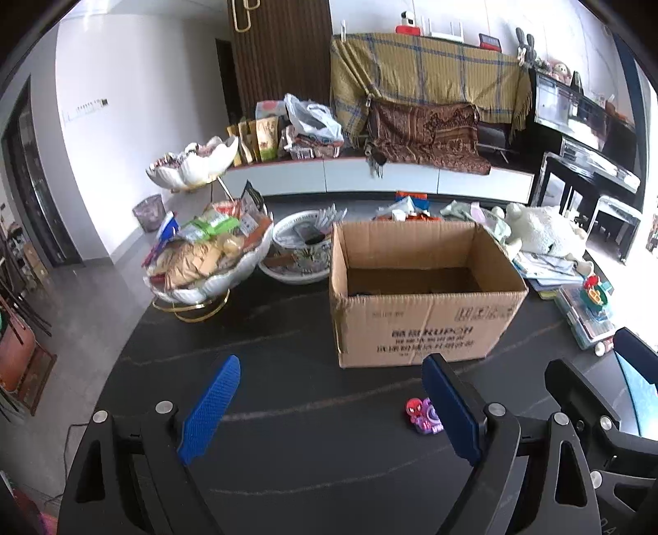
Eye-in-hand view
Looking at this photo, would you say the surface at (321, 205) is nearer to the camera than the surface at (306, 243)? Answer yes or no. no
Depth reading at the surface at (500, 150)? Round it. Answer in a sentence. I'd estimate 1.2 meters.
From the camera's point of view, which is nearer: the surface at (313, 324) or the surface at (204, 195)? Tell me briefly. The surface at (313, 324), I think.
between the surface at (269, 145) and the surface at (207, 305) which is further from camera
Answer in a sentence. The more distant is the surface at (269, 145).
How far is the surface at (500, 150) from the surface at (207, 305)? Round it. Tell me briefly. Roughly 1.8 meters in a straight line.
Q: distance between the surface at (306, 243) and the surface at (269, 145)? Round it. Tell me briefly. Close to 1.2 meters.
